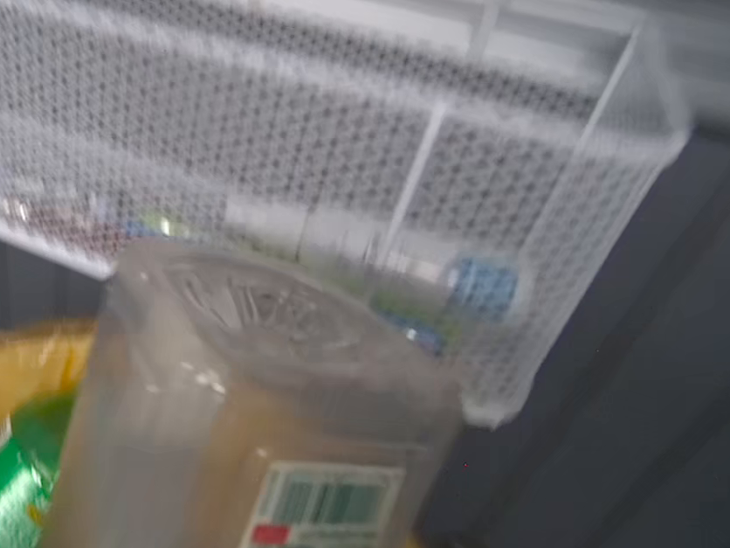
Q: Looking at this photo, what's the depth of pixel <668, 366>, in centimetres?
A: Approx. 38.5 centimetres.
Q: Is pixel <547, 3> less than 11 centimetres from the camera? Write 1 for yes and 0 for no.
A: 0
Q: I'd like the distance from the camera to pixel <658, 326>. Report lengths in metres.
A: Approx. 0.372 metres.
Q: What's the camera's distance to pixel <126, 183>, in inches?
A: Approx. 10.2 inches.
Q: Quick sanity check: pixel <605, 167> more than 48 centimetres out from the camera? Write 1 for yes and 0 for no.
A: 0
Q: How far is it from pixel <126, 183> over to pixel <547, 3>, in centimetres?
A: Approx. 18.6 centimetres.
